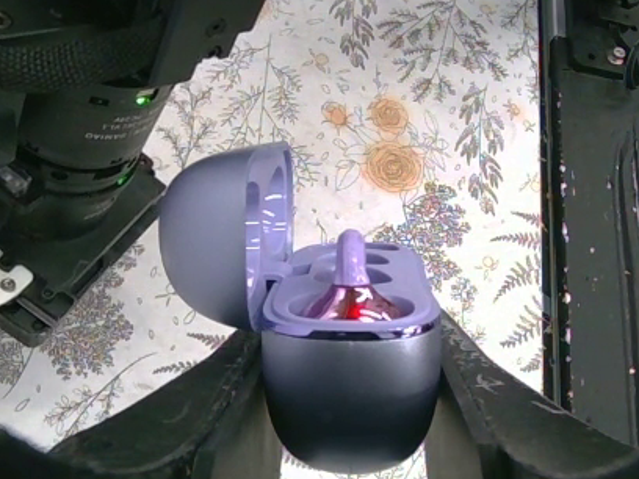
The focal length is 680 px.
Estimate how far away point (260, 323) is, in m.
0.101
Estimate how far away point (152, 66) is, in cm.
19.8
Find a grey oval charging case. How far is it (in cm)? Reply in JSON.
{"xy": [353, 371], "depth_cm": 9.2}
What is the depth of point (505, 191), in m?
0.473
